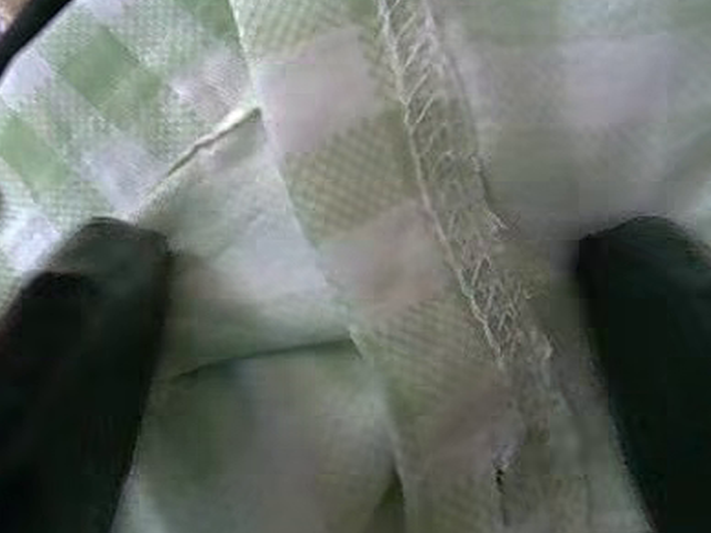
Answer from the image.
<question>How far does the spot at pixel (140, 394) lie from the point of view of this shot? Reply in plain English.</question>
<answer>From where the picture was taken, the spot at pixel (140, 394) is about 9.1 centimeters away.</answer>
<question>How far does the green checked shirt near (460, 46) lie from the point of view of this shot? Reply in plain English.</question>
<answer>From where the picture was taken, the green checked shirt near (460, 46) is about 8.5 centimeters away.</answer>
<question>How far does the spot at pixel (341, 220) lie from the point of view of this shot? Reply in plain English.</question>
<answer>From where the picture was taken, the spot at pixel (341, 220) is about 8.9 centimeters away.</answer>
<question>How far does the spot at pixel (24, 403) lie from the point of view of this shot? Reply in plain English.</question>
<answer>From where the picture was taken, the spot at pixel (24, 403) is about 6.3 centimeters away.</answer>
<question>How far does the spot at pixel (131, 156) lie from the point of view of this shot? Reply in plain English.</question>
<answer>From where the picture was taken, the spot at pixel (131, 156) is about 10.3 centimeters away.</answer>
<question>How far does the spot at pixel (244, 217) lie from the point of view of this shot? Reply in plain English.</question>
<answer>From where the picture was taken, the spot at pixel (244, 217) is about 9.7 centimeters away.</answer>
